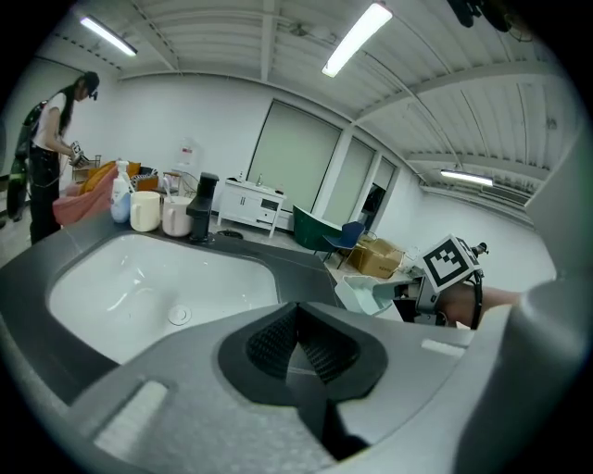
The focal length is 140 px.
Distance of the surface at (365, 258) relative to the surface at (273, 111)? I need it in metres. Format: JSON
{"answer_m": 3.375}
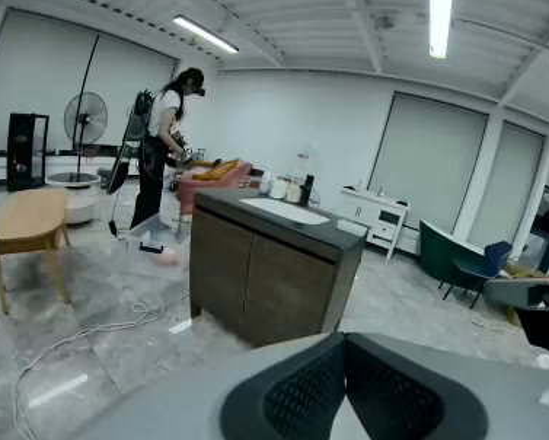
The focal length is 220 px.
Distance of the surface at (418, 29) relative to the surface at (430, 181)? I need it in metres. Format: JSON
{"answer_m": 2.198}
